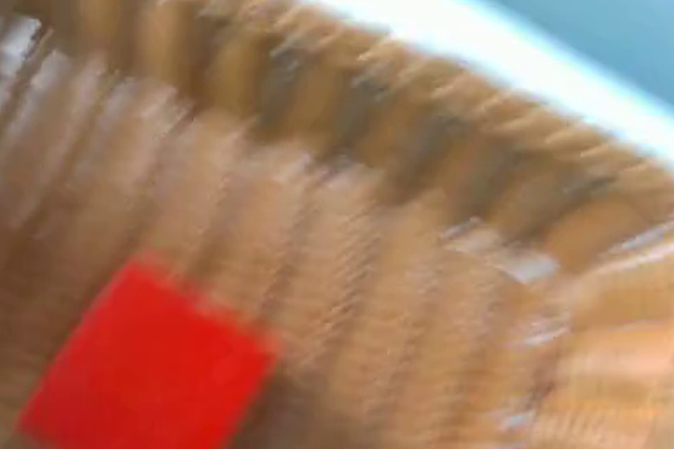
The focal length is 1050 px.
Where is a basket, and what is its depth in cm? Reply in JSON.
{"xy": [486, 285], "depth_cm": 42.9}
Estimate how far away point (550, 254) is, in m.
0.430
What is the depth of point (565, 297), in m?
0.430
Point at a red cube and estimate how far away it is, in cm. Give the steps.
Position in the image: (149, 389)
Edges: (70, 339), (229, 437)
Size in pixels = √((229 − 70)² + (437 − 339)²) = 187 px
True size ≈ 6.5 cm
Distance from the camera = focal length × true size ÷ size in pixels = 1050 × 6.5 ÷ 187 = 36.5 cm
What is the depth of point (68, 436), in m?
0.359
